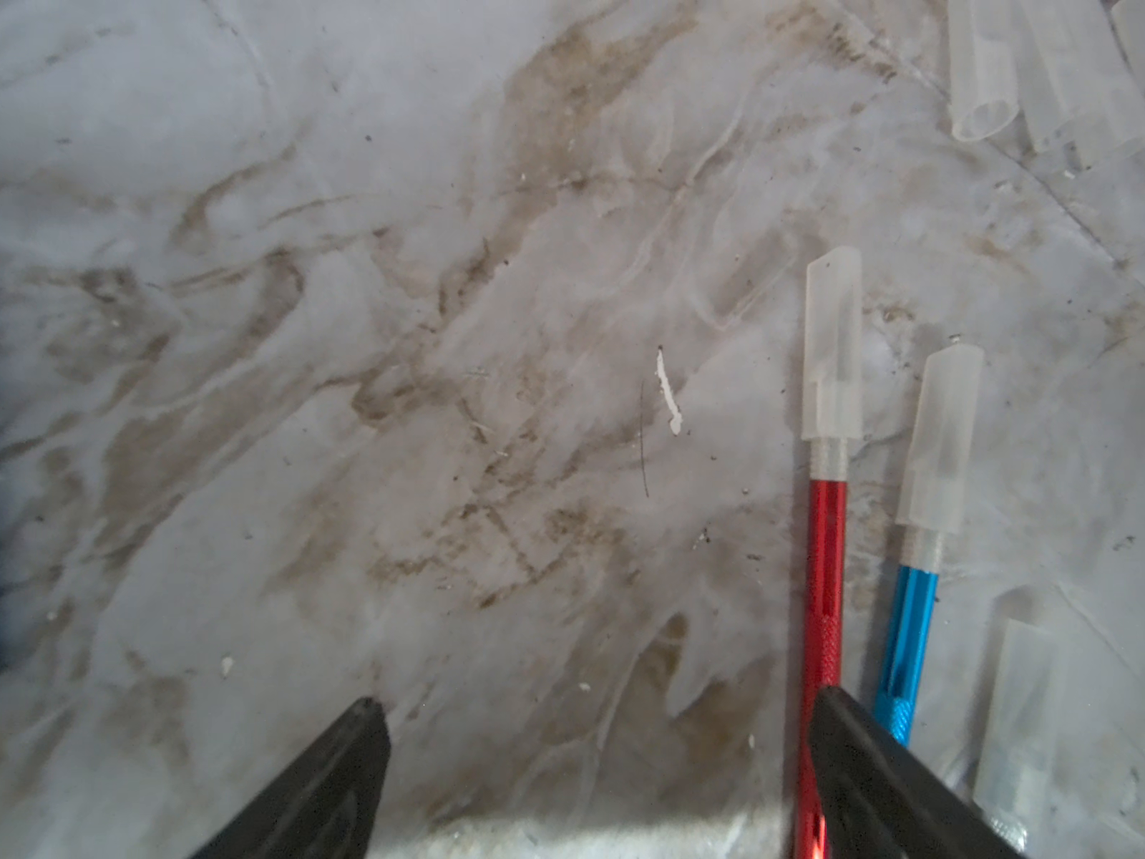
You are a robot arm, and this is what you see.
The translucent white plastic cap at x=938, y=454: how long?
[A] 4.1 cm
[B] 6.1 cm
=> A
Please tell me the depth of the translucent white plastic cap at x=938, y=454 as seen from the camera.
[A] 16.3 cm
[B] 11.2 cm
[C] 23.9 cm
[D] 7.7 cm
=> B
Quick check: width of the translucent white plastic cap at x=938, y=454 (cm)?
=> 1.4 cm
